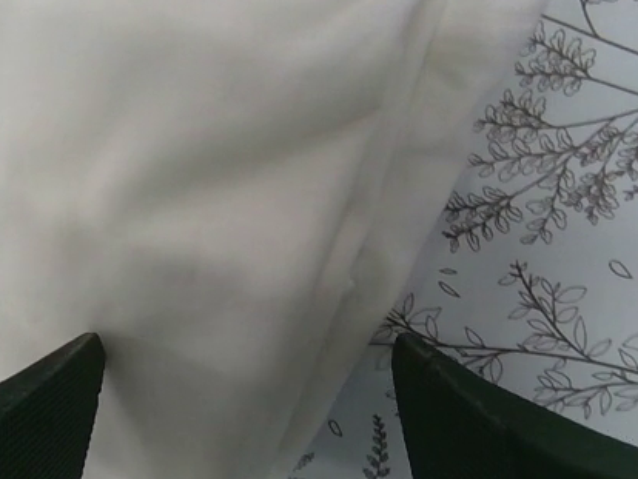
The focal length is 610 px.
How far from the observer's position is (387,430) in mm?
158

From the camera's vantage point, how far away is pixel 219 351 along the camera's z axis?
0.132m

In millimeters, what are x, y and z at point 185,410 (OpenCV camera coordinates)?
(-31, 40, 138)

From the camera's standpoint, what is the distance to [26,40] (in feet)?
0.384

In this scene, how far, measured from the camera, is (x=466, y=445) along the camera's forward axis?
101mm

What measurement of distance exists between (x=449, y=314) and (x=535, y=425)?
0.060 m

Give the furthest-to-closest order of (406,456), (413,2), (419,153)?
(406,456), (419,153), (413,2)

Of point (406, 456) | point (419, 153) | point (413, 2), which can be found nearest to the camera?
point (413, 2)

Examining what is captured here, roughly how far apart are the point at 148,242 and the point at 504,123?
0.276 ft

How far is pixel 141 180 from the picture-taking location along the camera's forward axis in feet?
0.403

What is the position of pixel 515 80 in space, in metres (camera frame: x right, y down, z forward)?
(0.043, -0.035, 0.142)

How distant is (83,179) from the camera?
4.88 inches

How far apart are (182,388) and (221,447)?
18mm

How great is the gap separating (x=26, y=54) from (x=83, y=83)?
0.013 metres

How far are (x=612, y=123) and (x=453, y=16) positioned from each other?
4.6cm

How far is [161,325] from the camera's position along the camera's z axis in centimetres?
13.2

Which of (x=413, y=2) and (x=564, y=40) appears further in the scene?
(x=564, y=40)

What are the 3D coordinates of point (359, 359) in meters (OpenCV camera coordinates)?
(0.010, 0.031, 0.156)

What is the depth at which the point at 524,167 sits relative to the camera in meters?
0.144

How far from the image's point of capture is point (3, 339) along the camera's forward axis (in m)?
0.135

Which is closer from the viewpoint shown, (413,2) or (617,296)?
(413,2)

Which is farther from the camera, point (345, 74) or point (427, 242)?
point (427, 242)

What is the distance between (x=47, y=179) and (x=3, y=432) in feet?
0.191
